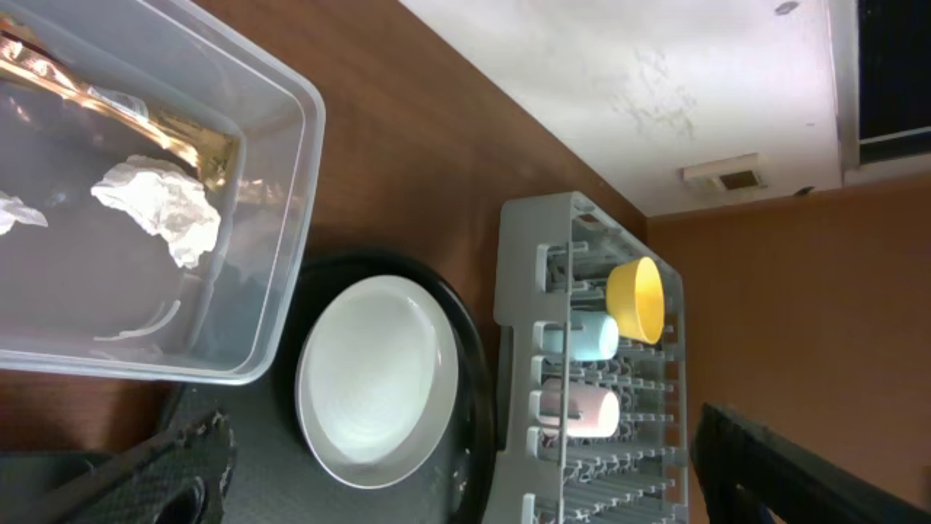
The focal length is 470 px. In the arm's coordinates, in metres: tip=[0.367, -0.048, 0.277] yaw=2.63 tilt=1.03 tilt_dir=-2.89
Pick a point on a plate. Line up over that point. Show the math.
Plate: pixel (380, 363)
Going straight down, the gripper lands at: (140, 380)
Error right in the image ≈ 0.223 m
Error up in the image ≈ 0.003 m
Image right, in the arm's axes = (cos(yaw), sin(yaw)) = (cos(2.63), sin(2.63)) = (-0.872, 0.490)
Image up, in the arm's axes = (-sin(yaw), cos(yaw)) = (-0.490, -0.872)
Move = error right * image right + error up * image up = 0.223 * (-0.872, 0.490) + 0.003 * (-0.490, -0.872) = (-0.196, 0.107) m
Target = tip + move = (0.367, -0.048) + (-0.196, 0.107) = (0.171, 0.059) m
Distance to move = sqrt((-0.196)^2 + 0.107^2) = 0.223 m
Lined up before the move (within 0.02 m)? 0.223 >= 0.02, so no
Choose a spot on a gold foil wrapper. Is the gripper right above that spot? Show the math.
Gold foil wrapper: pixel (201, 146)
Going straight down, the gripper lands at: (140, 380)
Error right in the image ≈ 0.035 m
Error up in the image ≈ 0.147 m
Image right, in the arm's axes = (cos(yaw), sin(yaw)) = (cos(2.63), sin(2.63)) = (-0.872, 0.490)
Image up, in the arm's axes = (-sin(yaw), cos(yaw)) = (-0.490, -0.872)
Move = error right * image right + error up * image up = 0.035 * (-0.872, 0.490) + 0.147 * (-0.490, -0.872) = (-0.103, -0.111) m
Target = tip + move = (0.367, -0.048) + (-0.103, -0.111) = (0.264, -0.159) m
Distance to move = sqrt((-0.103)^2 + (-0.111)^2) = 0.151 m
Lined up (within 0.02 m)? 0.151 >= 0.02, so no
